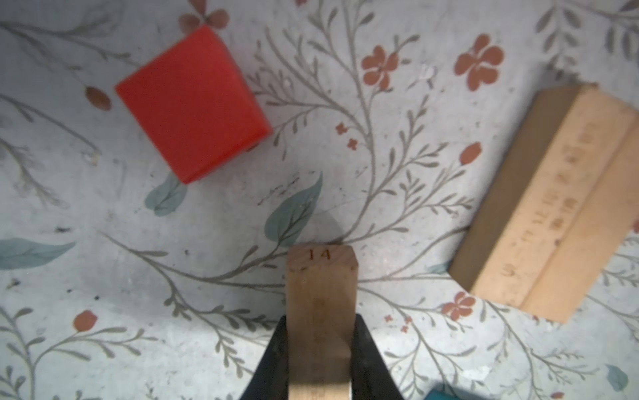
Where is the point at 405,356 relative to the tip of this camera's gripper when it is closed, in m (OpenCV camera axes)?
(0.044, 0.022, 0.018)

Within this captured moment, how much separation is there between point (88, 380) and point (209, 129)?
126 millimetres

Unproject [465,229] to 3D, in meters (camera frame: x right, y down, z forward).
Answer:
(0.062, 0.012, 0.096)

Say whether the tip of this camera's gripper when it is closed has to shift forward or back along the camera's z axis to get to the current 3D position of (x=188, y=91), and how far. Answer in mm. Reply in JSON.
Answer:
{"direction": "back", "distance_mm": 33}

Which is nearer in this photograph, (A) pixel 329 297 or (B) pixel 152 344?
(A) pixel 329 297

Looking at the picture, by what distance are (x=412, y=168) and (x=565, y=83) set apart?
2.47 inches

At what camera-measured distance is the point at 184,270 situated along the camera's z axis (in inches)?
3.60

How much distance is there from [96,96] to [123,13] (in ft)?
0.084

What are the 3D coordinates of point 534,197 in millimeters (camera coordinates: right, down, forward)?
(75, -1, 78)

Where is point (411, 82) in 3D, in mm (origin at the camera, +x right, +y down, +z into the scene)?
(32, -39, 79)

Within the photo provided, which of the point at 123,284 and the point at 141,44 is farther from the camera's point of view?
the point at 123,284

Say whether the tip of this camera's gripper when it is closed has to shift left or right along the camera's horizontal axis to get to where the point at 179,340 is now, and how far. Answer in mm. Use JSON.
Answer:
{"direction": "left", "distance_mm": 61}

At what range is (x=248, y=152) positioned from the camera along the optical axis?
0.266ft

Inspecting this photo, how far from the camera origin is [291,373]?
0.283ft

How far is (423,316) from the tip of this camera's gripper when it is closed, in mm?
51

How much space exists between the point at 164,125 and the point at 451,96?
95 millimetres

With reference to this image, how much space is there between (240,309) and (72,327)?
70 mm

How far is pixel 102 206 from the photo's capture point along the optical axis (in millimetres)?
82

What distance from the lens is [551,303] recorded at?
0.298 feet

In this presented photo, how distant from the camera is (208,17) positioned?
7.0 cm

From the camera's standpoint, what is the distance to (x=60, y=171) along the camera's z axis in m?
0.078

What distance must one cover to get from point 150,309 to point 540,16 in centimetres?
18.0

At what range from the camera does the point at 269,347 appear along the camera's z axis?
7.5 cm

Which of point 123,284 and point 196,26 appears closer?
point 196,26

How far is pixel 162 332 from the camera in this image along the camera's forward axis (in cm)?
9.8
